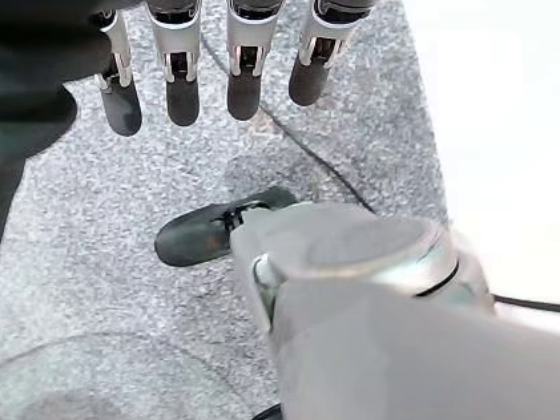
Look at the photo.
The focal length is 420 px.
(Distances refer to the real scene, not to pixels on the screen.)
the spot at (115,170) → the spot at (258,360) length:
13 inches
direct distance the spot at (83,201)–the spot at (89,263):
3 inches
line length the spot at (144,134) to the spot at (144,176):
2 inches
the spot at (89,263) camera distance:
22 inches
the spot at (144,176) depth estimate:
22 inches
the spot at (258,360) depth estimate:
24 inches
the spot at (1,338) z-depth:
21 inches
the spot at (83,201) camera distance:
21 inches
